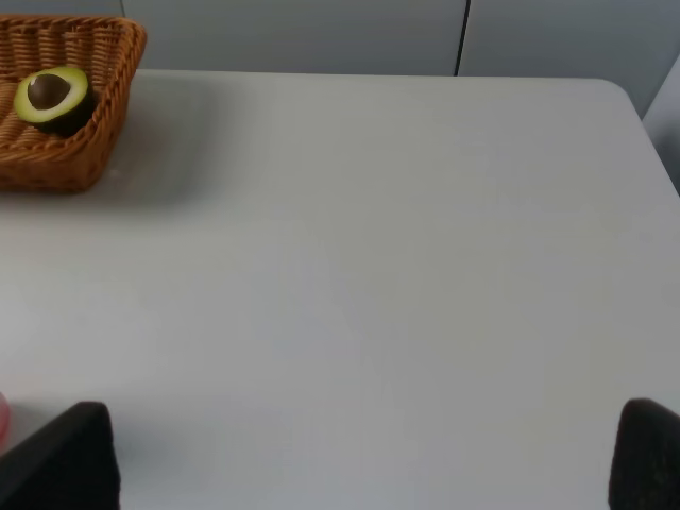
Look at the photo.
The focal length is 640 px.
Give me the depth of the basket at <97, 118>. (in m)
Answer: approx. 0.495 m
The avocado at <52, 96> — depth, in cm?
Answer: approx. 53.4 cm
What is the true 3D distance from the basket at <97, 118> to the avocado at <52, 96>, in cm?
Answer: approx. 7.0 cm
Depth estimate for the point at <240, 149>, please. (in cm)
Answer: approx. 58.0 cm
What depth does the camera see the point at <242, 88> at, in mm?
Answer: approx. 641 mm
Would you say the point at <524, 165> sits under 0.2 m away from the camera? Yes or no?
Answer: no
